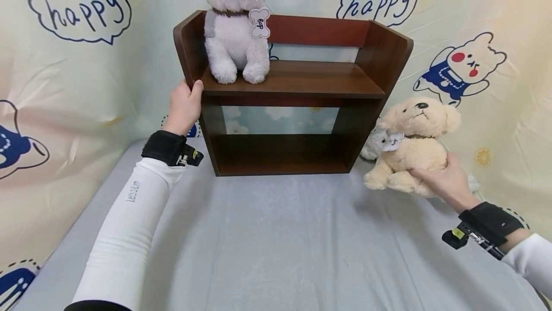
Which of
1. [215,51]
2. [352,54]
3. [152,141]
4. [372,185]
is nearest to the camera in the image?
[152,141]

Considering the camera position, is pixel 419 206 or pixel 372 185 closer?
pixel 372 185

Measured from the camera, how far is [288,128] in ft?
2.407

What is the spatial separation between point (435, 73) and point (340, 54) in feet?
1.040

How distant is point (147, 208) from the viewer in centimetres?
28.2

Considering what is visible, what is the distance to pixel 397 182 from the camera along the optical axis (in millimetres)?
400

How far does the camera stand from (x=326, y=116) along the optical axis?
70.5cm

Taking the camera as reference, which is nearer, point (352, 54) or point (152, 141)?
point (152, 141)

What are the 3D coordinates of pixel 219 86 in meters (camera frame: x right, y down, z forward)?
(-0.130, -0.154, 0.408)

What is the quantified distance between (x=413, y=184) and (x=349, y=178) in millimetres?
220

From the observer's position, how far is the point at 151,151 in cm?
30.3

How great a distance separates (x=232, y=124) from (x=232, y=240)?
419 mm

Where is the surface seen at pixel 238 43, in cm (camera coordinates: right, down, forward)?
(-8.1, -22.3, 36.6)

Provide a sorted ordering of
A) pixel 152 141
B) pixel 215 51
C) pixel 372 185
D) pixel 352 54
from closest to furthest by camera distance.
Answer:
1. pixel 152 141
2. pixel 215 51
3. pixel 372 185
4. pixel 352 54

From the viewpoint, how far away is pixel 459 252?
47.4 centimetres

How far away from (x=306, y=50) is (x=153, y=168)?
0.474 metres

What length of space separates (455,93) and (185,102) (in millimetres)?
739

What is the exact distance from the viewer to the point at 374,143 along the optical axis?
658 mm

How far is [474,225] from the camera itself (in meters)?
0.321

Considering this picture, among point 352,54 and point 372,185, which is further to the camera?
point 352,54

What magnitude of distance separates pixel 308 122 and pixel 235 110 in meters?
0.257

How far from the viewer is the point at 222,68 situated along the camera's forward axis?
0.383 m

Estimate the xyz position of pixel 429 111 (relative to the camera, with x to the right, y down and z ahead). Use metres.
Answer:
(0.269, -0.089, 0.374)
